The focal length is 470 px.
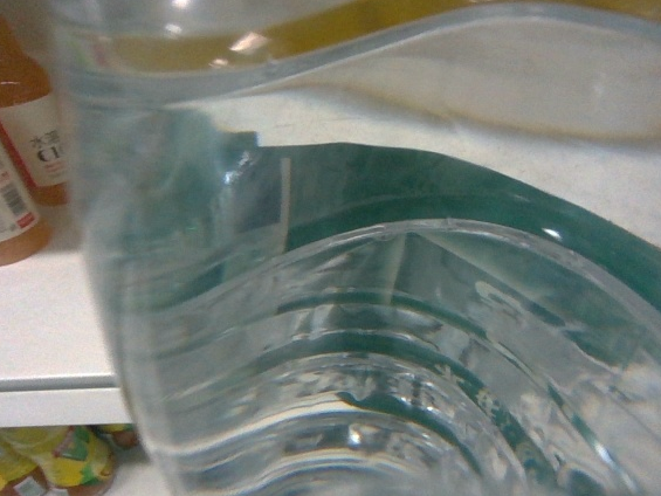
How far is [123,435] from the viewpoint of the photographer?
0.54 meters

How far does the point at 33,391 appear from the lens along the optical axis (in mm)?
309

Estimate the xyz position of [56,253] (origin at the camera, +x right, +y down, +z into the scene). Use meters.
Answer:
(-0.249, 0.005, 0.425)

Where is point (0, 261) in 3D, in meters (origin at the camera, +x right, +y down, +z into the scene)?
(-0.285, 0.012, 0.403)

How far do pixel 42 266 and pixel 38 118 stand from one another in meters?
0.12

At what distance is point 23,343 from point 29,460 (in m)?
0.25

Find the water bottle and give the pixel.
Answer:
(422,326)

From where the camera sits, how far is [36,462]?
458mm

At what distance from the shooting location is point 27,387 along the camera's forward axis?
31.3 cm

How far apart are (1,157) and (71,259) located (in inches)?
3.86

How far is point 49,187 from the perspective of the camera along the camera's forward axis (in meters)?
0.46

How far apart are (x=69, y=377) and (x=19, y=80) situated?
25.0 cm

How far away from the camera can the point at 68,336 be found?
34.0 centimetres

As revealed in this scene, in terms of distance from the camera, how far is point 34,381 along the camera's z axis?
31.1 centimetres

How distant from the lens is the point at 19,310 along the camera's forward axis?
1.207ft
